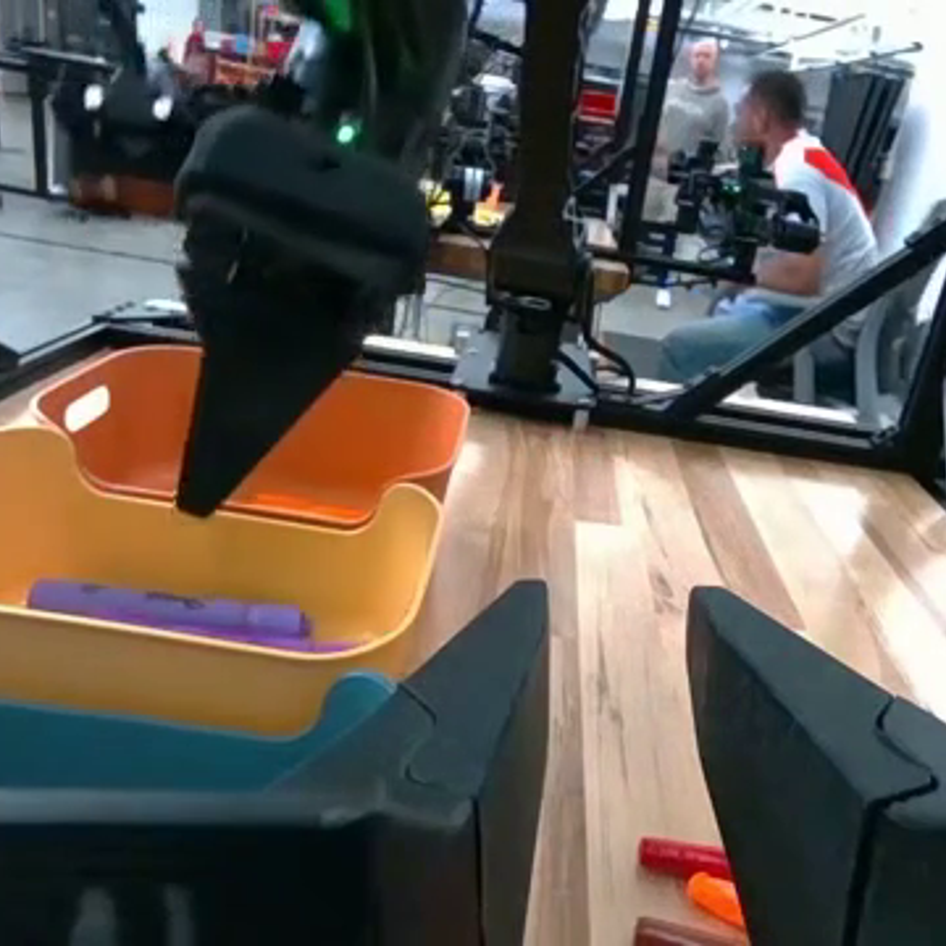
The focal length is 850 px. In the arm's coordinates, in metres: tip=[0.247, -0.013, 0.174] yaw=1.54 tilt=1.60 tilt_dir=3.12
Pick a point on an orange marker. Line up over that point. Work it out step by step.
Orange marker: pixel (713, 892)
Spot straight below the gripper: below the image
Gap right in the image ≈ 0.075 m
Gap up in the image ≈ 0.144 m
Image right, in the arm's axes = (cos(yaw), sin(yaw)) = (cos(1.54), sin(1.54)) = (0.031, 1.000)
Image up, in the arm's axes = (-sin(yaw), cos(yaw)) = (-1.000, 0.031)
Move = gap right · image right + gap up · image up = 0.075 · (0.031, 1.000) + 0.144 · (-1.000, 0.031) = (-0.142, 0.079) m
Goal = tip + move = (0.247, -0.013) + (-0.142, 0.079) = (0.105, 0.066) m
Distance to move = √((-0.142)² + 0.079²) = 0.162 m
Already lined up (within 0.02 m)? 0.162 ≥ 0.02, so no
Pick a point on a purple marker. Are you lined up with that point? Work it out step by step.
Purple marker: pixel (274, 626)
Spot straight below the gripper: below the image
Gap right in the image ≈ -0.112 m
Gap up in the image ≈ 0.231 m
Image right, in the arm's axes = (cos(yaw), sin(yaw)) = (cos(1.54), sin(1.54)) = (0.031, 1.000)
Image up, in the arm's axes = (-sin(yaw), cos(yaw)) = (-1.000, 0.031)
Move = gap right · image right + gap up · image up = -0.112 · (0.031, 1.000) + 0.231 · (-1.000, 0.031) = (-0.234, -0.105) m
Goal = tip + move = (0.247, -0.013) + (-0.234, -0.105) = (0.013, -0.118) m
Distance to move = √((-0.234)² + (-0.105)²) = 0.256 m
Lined up (within 0.02 m)? 0.256 ≥ 0.02, so no
